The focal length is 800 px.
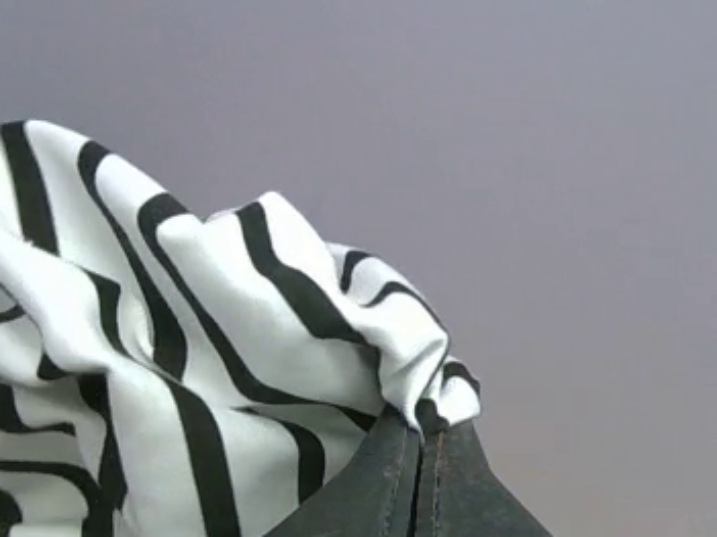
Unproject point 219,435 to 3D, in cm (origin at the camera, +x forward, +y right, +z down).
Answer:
(16.7, -2.8, 3.5)

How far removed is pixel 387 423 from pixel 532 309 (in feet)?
1.173

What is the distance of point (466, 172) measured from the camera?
43.9 centimetres

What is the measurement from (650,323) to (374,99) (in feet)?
0.661

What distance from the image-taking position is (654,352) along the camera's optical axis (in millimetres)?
458

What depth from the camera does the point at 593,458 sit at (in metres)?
0.521

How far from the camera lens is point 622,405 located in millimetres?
488

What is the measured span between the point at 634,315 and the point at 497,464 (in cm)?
16.4

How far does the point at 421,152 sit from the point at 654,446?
0.245 m

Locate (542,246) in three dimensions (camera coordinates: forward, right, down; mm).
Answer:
(447, 104, -13)

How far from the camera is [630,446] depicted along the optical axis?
0.504 metres

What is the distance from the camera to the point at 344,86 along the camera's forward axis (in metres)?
0.438

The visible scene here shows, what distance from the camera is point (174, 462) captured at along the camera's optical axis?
16.6 cm

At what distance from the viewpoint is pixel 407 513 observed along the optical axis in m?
0.093

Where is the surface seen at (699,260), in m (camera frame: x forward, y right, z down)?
(0.419, 0.186, -0.005)

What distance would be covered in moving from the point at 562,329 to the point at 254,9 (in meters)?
0.248

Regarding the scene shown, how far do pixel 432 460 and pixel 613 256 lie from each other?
1.155ft

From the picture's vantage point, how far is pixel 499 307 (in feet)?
1.572
